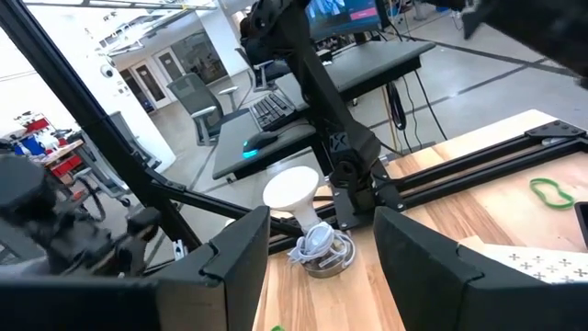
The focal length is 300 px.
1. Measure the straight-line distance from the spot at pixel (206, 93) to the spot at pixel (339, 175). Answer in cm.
About 279.1 centimeters.
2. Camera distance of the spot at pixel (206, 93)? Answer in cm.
Depth: 303.1 centimeters.
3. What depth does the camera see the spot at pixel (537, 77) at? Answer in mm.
Around 2525 millimeters.
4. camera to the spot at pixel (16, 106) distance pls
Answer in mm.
I'd say 3410 millimeters.
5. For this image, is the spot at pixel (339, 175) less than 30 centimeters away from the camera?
No
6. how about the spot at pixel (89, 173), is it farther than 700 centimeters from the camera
No
